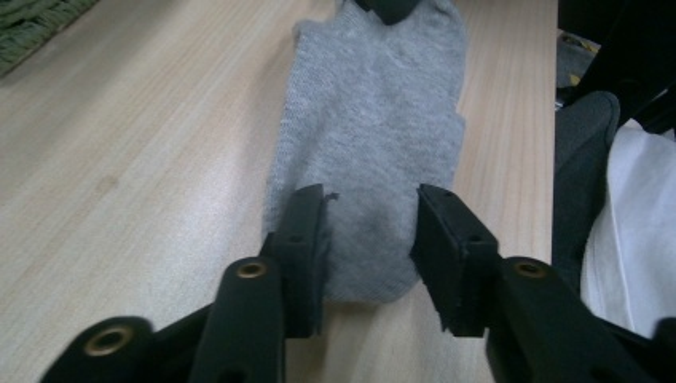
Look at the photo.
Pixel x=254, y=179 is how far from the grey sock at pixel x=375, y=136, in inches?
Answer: 1.7
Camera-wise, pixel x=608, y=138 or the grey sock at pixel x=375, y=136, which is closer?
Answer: grey sock at pixel x=375, y=136
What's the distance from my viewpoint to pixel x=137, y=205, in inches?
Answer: 4.2
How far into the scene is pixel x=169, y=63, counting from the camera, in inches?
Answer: 5.2
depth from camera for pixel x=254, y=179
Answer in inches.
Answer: 4.6
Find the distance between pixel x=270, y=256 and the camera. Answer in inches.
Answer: 2.8
